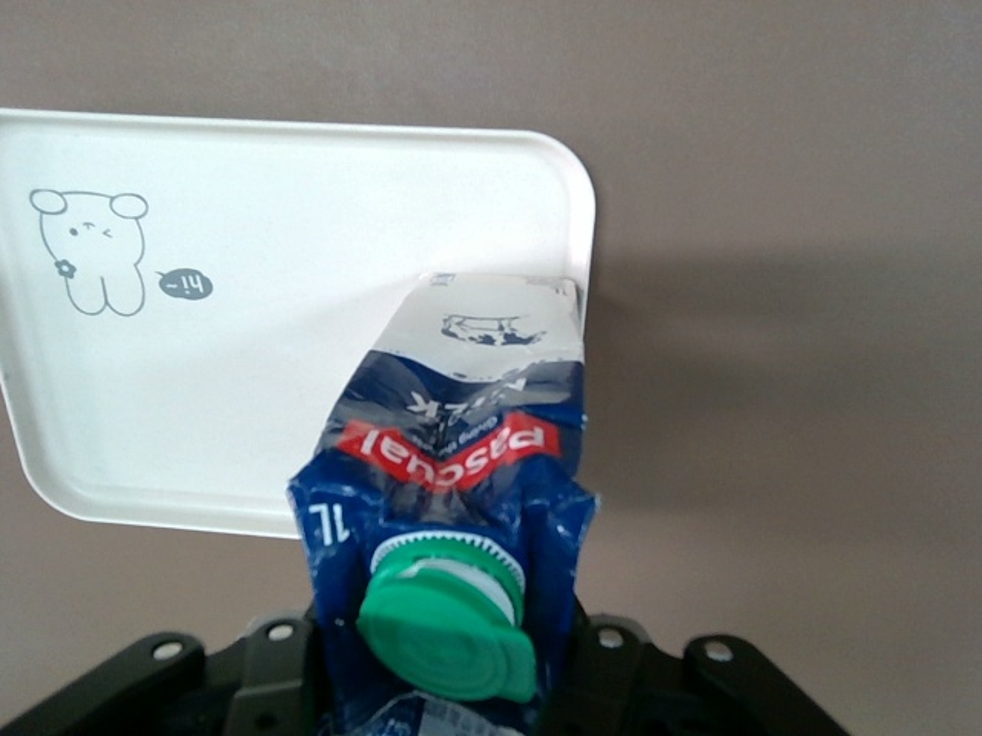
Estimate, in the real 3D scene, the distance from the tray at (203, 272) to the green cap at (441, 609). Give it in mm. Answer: approx 251 millimetres
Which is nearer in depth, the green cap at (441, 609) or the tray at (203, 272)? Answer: The closer one is the green cap.
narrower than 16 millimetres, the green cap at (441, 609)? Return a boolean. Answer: False
